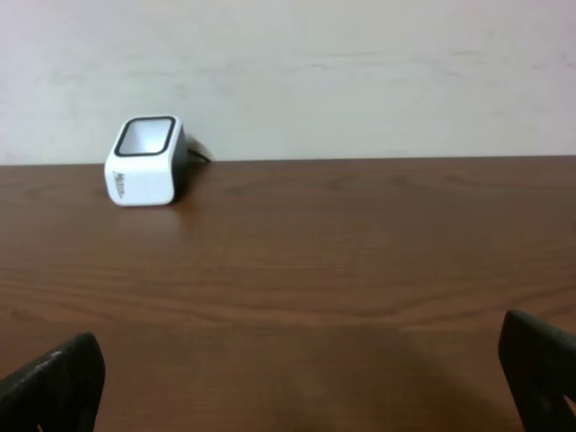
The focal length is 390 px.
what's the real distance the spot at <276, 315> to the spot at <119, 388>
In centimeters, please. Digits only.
13.1
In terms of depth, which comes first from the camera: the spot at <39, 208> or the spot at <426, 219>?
spot at <426, 219>
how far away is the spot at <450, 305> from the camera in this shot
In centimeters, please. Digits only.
33.4
